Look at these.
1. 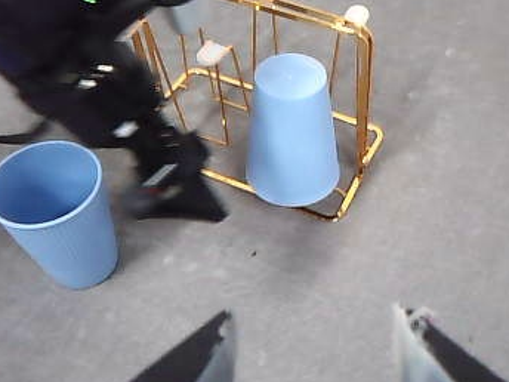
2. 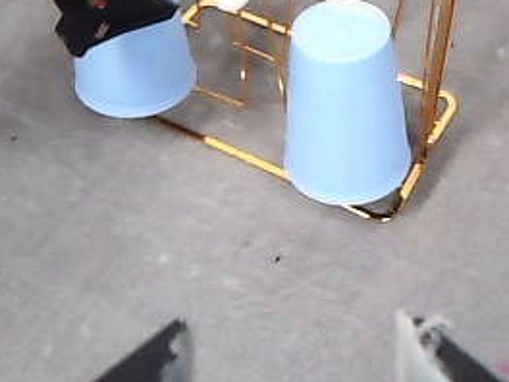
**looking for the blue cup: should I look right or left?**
right

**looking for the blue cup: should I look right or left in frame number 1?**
left

